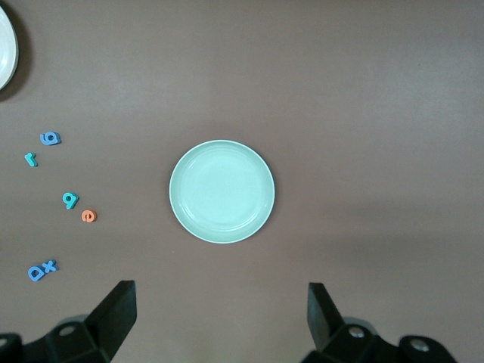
1. Left/right offset of the green plate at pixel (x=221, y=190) with respect to the end effector?
A) left by 1.1 inches B) right by 1.1 inches
A
2. how far ahead of the gripper tips is the green plate along its axis
A) 33.6 inches B) 16.2 inches C) 69.9 inches
B
